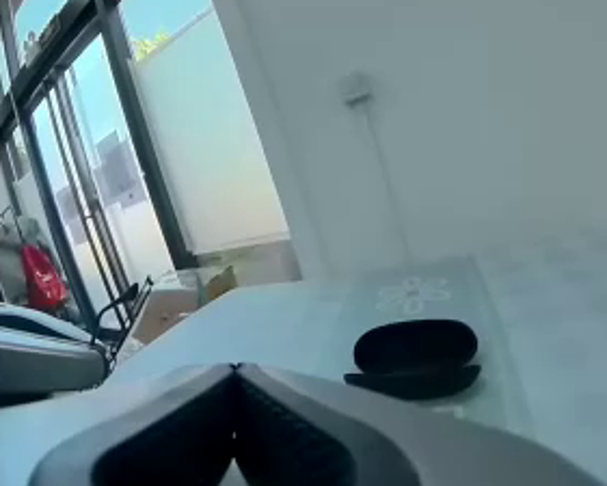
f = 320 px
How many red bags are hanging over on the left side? Just one
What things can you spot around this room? Open black case, patterned mat, table, plug with a cord, windows, red bag, cardboard box
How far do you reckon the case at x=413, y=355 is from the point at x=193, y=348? 459 mm
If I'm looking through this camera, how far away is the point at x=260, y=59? 1008 mm
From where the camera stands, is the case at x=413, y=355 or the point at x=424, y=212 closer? The case at x=413, y=355
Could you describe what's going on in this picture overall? A gripper is reaching over a pale table toward an open black case that sits on a mat with a flower pattern. Behind the table is a plain white wall with something small plugged in and a cord hanging from it. On the left, tall dark-framed windows and a glass door let in daylight, with a red bag and a cardboard box nearby.
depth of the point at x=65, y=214 2327 mm
